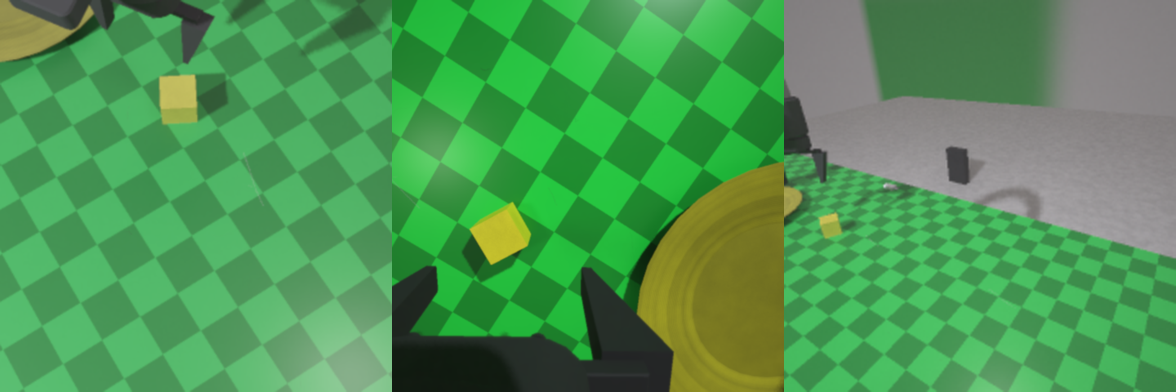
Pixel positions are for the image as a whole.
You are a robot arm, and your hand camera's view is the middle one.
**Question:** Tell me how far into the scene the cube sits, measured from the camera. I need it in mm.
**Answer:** Around 230mm.

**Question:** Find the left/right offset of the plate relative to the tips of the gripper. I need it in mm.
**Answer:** Around 231mm right.

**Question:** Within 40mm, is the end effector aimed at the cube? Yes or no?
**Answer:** yes

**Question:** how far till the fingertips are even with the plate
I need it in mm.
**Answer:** 108mm.

